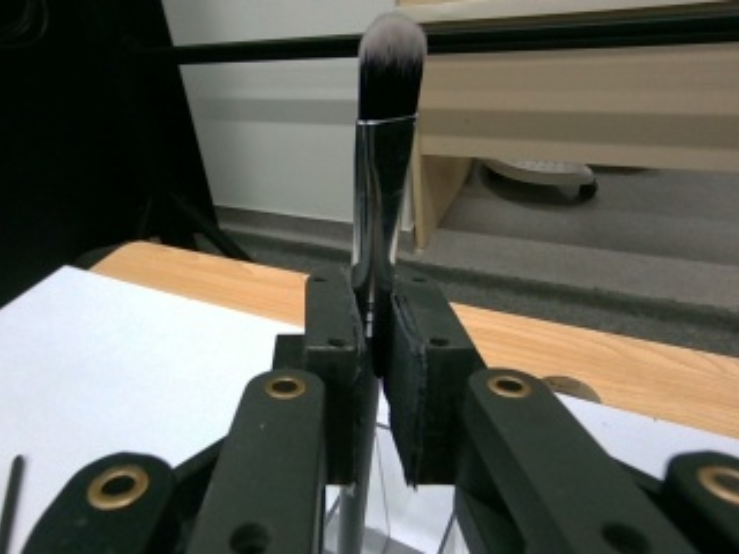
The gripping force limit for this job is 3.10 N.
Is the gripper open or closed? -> The gripper is closed on the brush it is holding.
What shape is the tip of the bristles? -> The tip of the bristles is rounded.
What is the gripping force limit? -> 3.10 N
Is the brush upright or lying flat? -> The brush is upright with its bristles at the top.
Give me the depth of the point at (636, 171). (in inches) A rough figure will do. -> Roughly 76 inches from the viewpoint.
